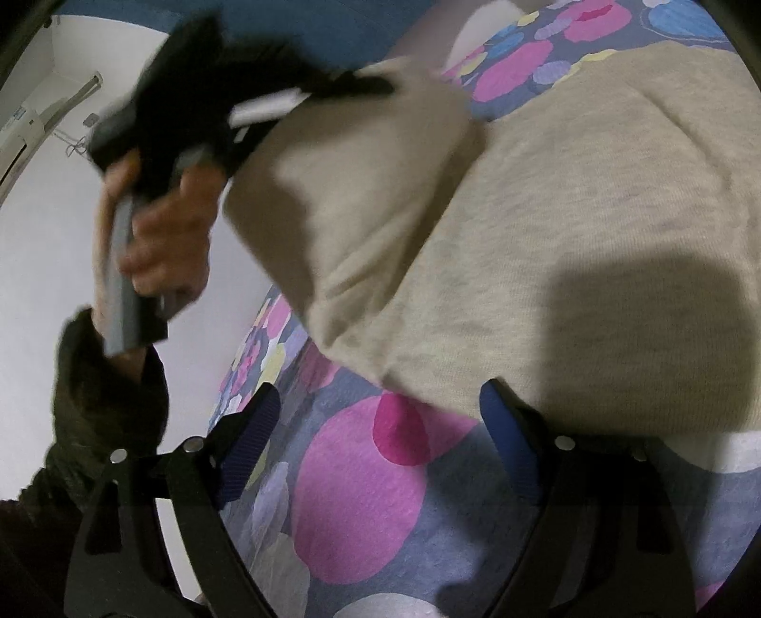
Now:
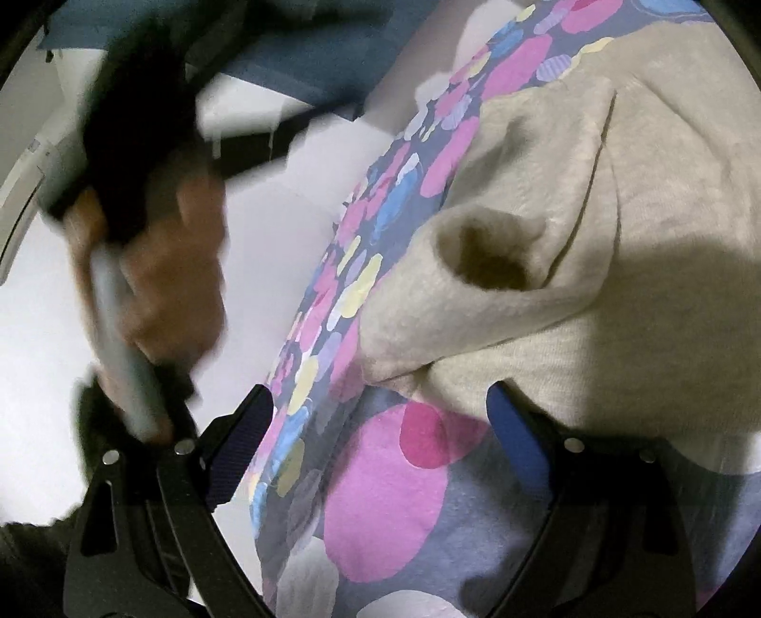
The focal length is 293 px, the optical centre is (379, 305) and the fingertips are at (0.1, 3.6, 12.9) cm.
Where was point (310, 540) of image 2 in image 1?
[278, 537]
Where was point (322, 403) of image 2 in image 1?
[289, 392]
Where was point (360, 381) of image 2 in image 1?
[330, 371]
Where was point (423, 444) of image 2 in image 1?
[398, 440]
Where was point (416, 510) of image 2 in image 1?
[395, 510]
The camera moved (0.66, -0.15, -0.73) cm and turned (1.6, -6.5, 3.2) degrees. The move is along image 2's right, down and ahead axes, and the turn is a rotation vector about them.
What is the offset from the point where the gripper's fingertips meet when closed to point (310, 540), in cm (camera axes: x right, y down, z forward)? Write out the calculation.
Same point in image 1: (278, 537)
Lens distortion: too large to triangulate
Estimated depth ≈ 17.5 cm
Right of the camera ≈ -5.6 cm
Down from the camera ≈ 19.2 cm
From the fingertips = (right, down, depth) - fingertips = (-5.6, 19.2, 17.5) - (0.1, 3.6, 12.9) = (-5.7, 15.6, 4.6) cm
Between the fingers? no
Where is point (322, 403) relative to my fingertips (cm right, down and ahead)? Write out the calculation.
Same point in image 1: (289, 392)
Lens distortion: small
Corrected for the turn = (289, 392) rotated by (-1.6, 6.5, -3.2) degrees = (329, 402)
Shift in x = 329 - 322 = 7 px, too small to triangulate
Estimated depth ≈ 32.1 cm
Right of the camera ≈ -6.6 cm
Down from the camera ≈ 11.4 cm
From the fingertips = (right, down, depth) - fingertips = (-6.6, 11.4, 32.1) - (0.1, 3.6, 12.9) = (-6.7, 7.8, 19.2) cm
Between the fingers? no
